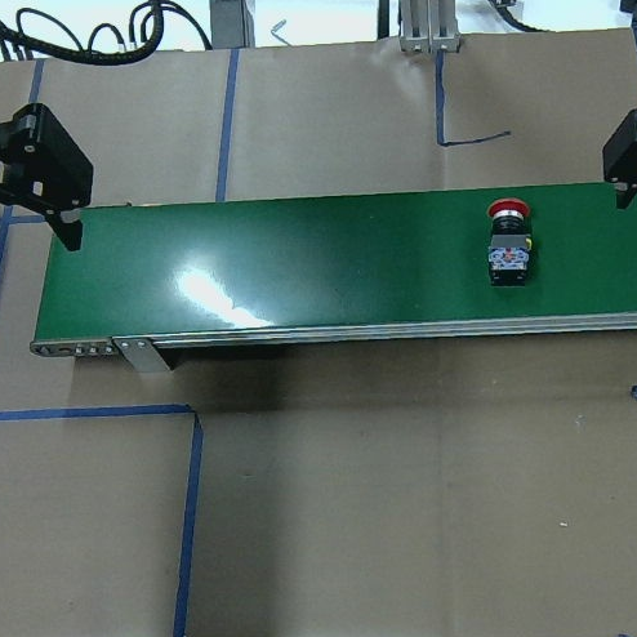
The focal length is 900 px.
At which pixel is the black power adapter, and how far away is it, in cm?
(231, 17), 120.9 cm
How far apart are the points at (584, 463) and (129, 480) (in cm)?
43.6
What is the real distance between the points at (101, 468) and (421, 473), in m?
0.311
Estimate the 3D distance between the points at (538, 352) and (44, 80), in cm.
69.5
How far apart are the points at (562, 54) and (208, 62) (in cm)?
42.5
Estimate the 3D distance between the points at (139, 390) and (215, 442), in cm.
10.4
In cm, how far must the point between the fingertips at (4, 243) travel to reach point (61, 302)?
30.8
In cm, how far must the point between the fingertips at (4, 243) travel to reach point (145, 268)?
31.1
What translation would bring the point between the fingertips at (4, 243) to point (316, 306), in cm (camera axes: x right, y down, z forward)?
16.4, 0.7, 28.5
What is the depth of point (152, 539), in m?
0.840
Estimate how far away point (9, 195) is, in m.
0.506
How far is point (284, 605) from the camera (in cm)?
80.7
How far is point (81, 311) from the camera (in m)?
0.867
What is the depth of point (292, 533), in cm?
83.6
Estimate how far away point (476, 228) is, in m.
0.883
